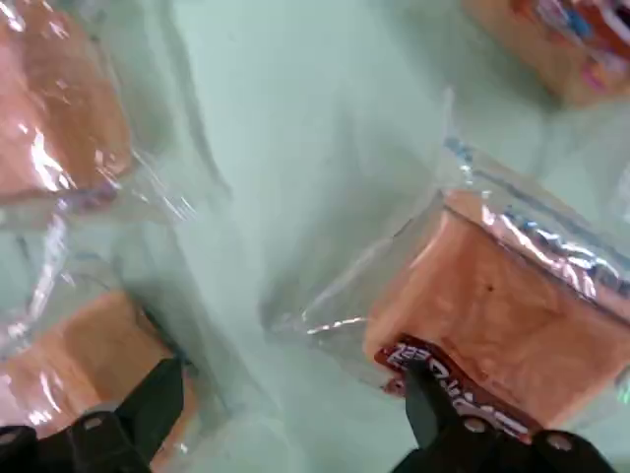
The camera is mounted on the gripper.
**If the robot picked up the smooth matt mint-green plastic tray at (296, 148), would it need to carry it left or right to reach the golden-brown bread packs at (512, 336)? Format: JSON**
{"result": "right"}

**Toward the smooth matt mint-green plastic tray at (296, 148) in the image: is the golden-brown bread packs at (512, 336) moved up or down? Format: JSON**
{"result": "up"}

